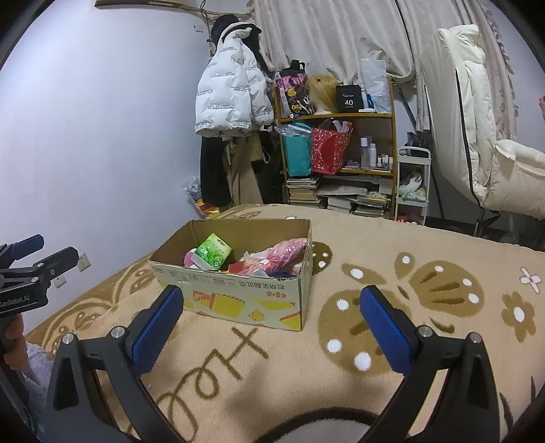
What's the range from the camera to the spot at pixel (246,138)? Tell me briefly.
The camera is 1256 mm from the spot at pixel (246,138).
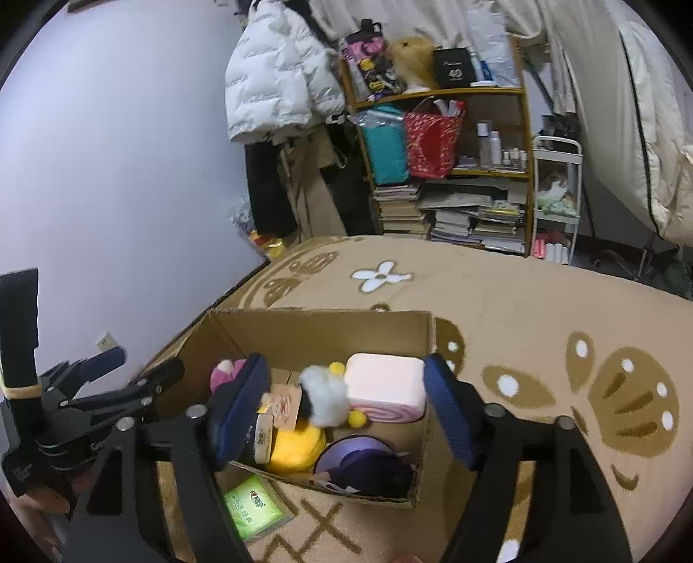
What's the range from the camera to the spot at pixel (307,206)? Tell me briefly.
The camera is 1175 mm from the spot at pixel (307,206).
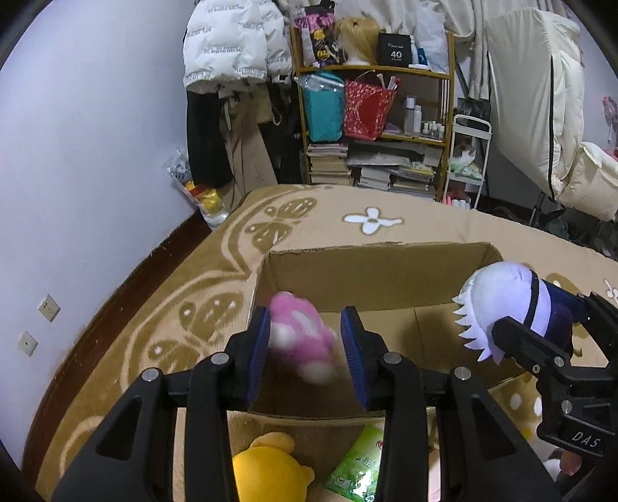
What's the range from the camera to the spot at pixel (328,182)? Tell me briefly.
The camera is 1149 mm from the spot at pixel (328,182).
